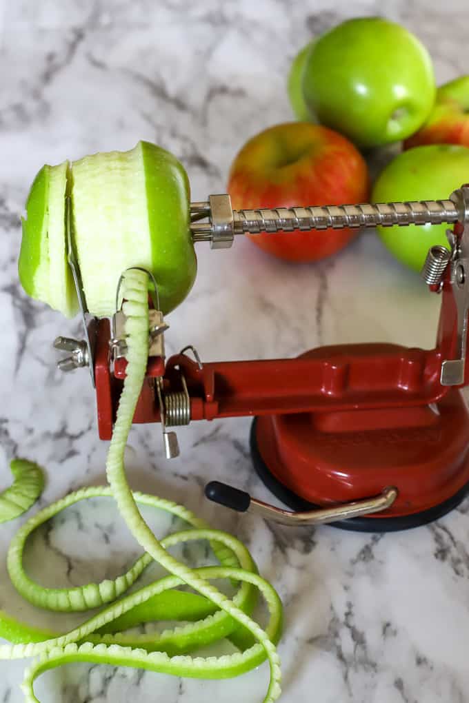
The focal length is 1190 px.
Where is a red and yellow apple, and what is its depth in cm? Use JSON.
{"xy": [298, 182], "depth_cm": 68.5}
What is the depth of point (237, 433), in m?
0.623
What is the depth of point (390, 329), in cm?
69.0
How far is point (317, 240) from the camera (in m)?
0.707
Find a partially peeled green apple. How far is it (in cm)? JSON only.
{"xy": [108, 229], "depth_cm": 50.3}
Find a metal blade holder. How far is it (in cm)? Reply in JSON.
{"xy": [152, 351], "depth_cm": 50.7}
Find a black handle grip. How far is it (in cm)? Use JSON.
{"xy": [227, 495], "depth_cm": 54.5}
